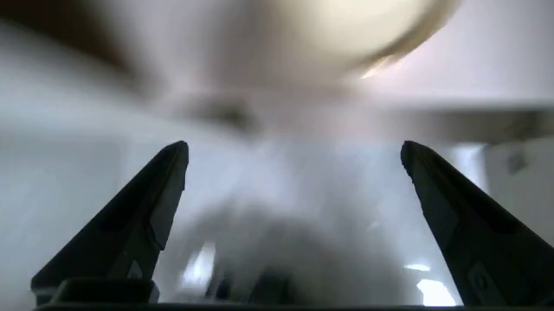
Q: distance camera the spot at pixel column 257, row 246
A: 71.6 centimeters.
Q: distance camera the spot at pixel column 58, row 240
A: 62.8 centimeters.
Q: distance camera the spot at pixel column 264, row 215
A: 71.0 centimeters.
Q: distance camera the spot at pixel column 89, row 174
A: 66.9 centimeters.
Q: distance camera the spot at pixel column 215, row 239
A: 75.5 centimeters.
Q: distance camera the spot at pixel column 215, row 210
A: 75.3 centimeters.
